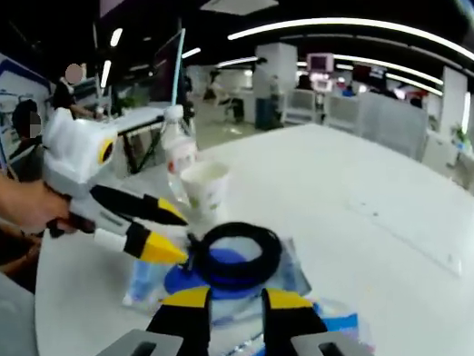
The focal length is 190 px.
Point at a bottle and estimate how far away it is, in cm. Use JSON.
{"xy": [180, 145], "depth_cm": 29.7}
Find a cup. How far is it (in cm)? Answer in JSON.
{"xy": [203, 187], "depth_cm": 25.8}
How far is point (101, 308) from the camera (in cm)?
17.6
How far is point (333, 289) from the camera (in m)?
0.192
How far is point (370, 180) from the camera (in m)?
0.395
